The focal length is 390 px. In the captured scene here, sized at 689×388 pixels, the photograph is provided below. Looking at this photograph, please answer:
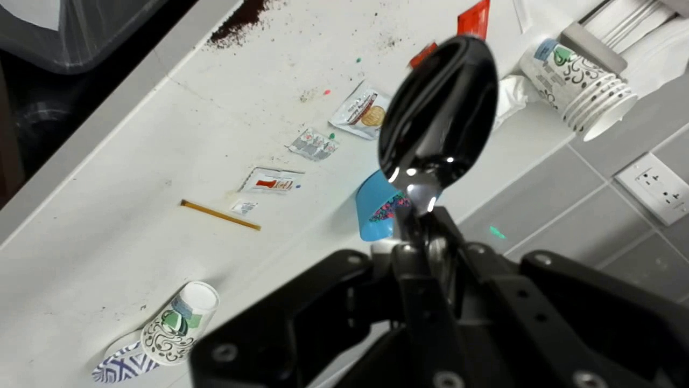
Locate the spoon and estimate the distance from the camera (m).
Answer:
[438,107], 0.151 m

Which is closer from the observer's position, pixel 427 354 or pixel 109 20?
pixel 427 354

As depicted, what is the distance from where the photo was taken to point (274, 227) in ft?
2.036

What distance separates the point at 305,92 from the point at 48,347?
1.671ft

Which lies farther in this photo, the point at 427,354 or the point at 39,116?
the point at 39,116

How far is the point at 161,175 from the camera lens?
0.410m

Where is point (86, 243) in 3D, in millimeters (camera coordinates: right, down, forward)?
(-283, 52, 430)

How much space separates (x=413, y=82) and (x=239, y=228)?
46.3 cm

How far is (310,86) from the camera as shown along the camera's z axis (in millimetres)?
423

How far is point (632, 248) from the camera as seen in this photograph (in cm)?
67.0

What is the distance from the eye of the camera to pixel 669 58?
60.0 cm

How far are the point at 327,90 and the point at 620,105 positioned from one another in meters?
0.405

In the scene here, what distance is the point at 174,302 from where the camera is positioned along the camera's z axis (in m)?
0.601

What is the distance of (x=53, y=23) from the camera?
0.581 m

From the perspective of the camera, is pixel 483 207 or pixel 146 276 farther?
pixel 483 207

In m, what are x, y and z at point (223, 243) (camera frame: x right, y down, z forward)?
(-0.182, 0.070, 0.578)

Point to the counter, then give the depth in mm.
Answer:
(134, 172), 388 mm

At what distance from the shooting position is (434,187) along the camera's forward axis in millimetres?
165

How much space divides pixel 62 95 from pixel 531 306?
773 millimetres
